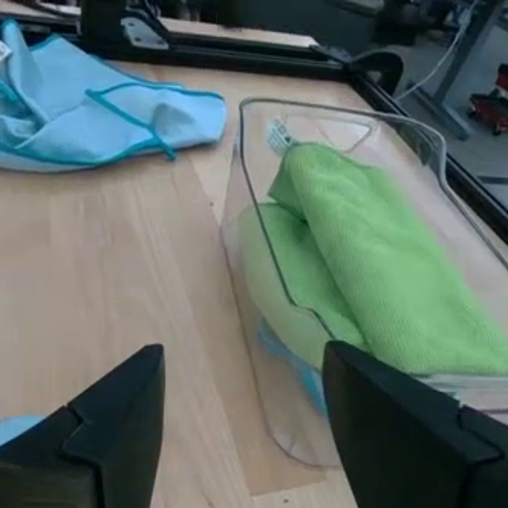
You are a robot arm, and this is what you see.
> Say the move that gets the fingers lined up with the light blue towel near x=25, y=120. Tell me briefly.
The offset is 6.7 in left and 1.3 in up.
> Going 4.9 in along the direction the fingers point: short of the green cloth near x=371, y=280 still?
Yes
> What's the lateral misalignment of the green cloth near x=371, y=280 relative to the jaws? Tell me briefly.
3.7 in right to line up with the green cloth near x=371, y=280.
> What's the remaining forward stroke to the light blue towel near x=25, y=120? Tell me briefly.
The light blue towel near x=25, y=120: 15.0 in.
